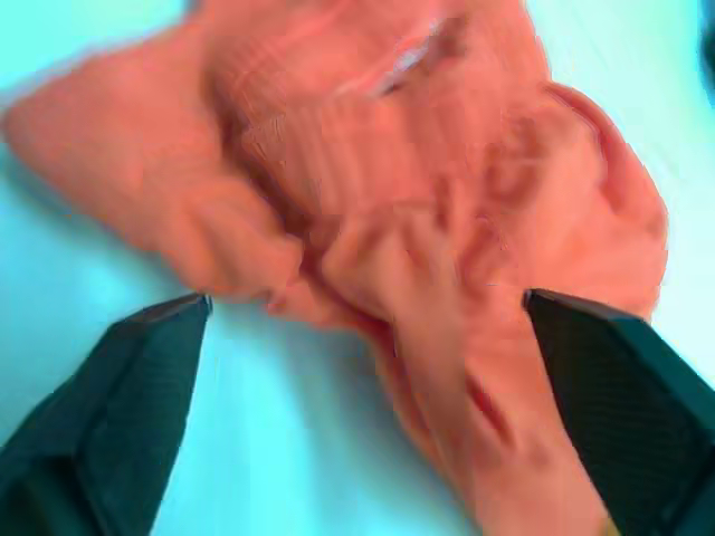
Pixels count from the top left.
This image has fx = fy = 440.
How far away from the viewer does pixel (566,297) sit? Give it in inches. 3.7 in
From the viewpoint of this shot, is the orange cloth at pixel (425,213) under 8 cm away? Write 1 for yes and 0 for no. 0
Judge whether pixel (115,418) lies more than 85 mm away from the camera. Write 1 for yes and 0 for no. 0
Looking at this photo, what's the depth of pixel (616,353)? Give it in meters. 0.070 m
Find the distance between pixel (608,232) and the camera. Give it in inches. 6.7 in
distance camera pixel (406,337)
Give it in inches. 4.1 in
